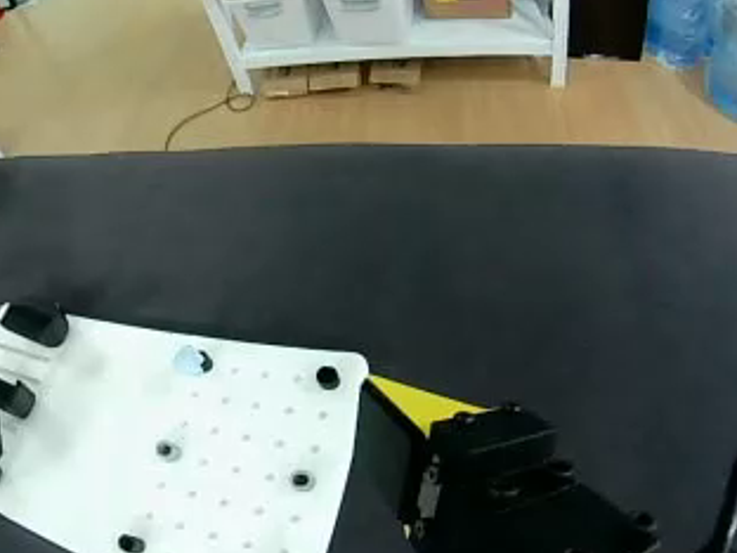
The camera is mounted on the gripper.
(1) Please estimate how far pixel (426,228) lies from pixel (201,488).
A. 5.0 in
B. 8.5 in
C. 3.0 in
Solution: B.
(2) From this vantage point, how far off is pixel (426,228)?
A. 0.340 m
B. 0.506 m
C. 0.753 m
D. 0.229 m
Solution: A.
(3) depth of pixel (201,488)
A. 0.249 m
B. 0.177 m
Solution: A.
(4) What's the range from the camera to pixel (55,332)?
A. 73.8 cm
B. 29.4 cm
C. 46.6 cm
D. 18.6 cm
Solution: B.
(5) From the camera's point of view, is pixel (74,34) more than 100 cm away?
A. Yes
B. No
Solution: A.
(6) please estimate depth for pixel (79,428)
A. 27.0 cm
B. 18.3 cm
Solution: A.
